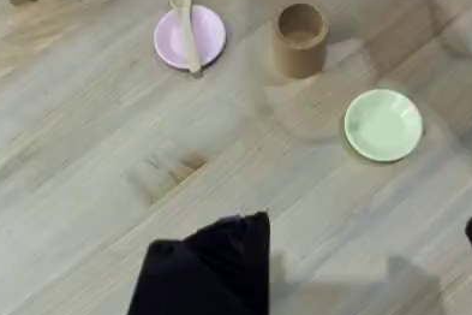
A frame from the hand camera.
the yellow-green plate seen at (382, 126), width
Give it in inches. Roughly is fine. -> 3 in.
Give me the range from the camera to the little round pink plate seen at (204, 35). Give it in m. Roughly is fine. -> 0.49 m.
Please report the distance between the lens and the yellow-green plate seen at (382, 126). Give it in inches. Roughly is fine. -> 18 in.
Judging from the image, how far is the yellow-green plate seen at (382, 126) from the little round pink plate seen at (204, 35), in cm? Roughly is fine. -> 22 cm.
